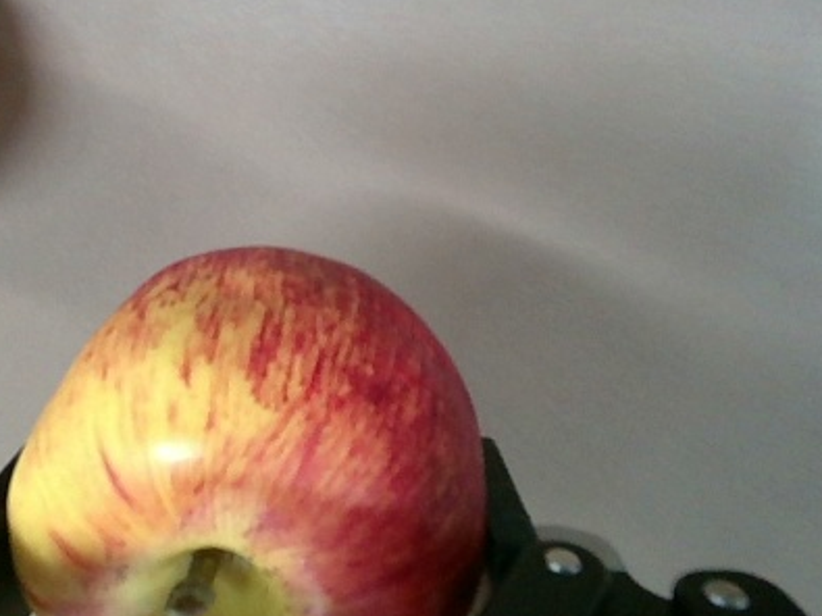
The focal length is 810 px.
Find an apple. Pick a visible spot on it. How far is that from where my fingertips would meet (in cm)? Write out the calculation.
Where the fingertips would meet: pixel (259, 495), depth ~ 16.4 cm
Apple: pixel (246, 494), depth ~ 10.9 cm
Forward = object depth - fingertip depth = 10.9 - 16.4 = -5.5 cm
Right of the fingertips ~ 0.2 cm
Down from the fingertips ~ -2.1 cm
Total distance = sqrt(forward**2 + right**2 + down**2) = sqrt((-5.5)**2 + 0.2**2 + (-2.1)**2) = 5.9 cm
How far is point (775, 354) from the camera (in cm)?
24.2
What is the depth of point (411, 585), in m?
0.112
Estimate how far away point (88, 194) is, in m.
0.266
